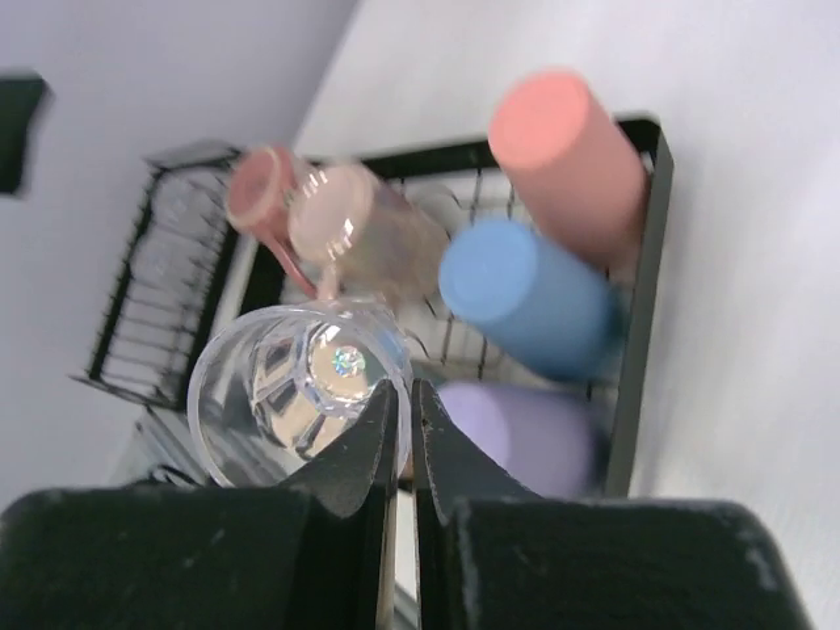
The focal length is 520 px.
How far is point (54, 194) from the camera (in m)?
0.57
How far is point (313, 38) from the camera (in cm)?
72.4
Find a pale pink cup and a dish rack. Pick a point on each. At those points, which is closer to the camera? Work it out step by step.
Pale pink cup: at (575, 171), depth ≈ 28.2 cm
Dish rack: at (456, 180), depth ≈ 48.4 cm
Depths: 28.2 < 48.4
Closer: pale pink cup
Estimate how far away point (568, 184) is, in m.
0.29
